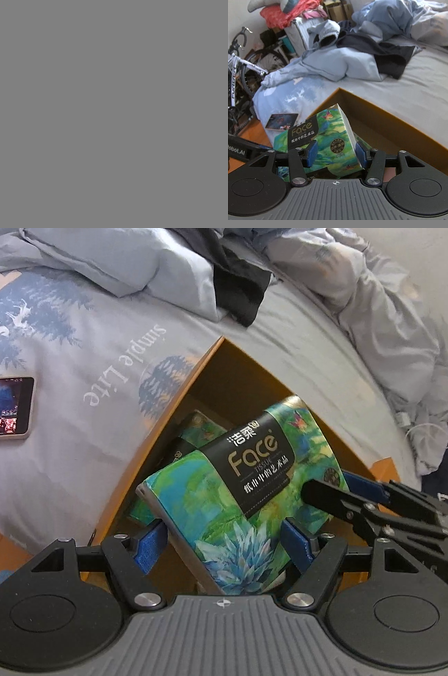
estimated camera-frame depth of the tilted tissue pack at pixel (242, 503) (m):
0.135
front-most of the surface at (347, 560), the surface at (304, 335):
surface at (347, 560)
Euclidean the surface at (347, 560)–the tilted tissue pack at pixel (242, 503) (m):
0.063
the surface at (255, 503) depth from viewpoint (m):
0.139
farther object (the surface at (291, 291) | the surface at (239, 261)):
surface at (291, 291)
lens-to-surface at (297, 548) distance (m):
0.115
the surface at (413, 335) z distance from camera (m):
0.661
